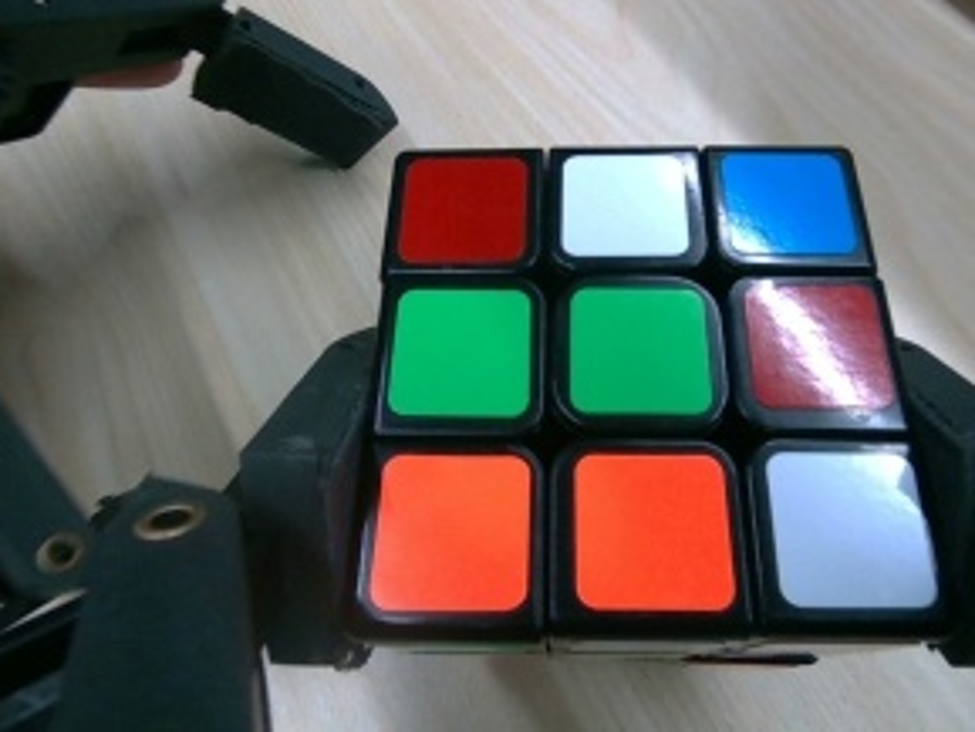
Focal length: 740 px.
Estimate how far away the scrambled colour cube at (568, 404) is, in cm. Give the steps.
Real size ≈ 5.0 cm
Endpoints: (377, 407), (903, 401)
Size in pixels = √((903 - 377)² + (407 - 401)²) = 526 px
Depth = focal length × real size / size in pixels = 740 × 5.0 / 526 = 7.0 cm
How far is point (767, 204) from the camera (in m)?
0.077
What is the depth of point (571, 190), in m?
0.078
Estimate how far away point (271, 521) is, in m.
0.063
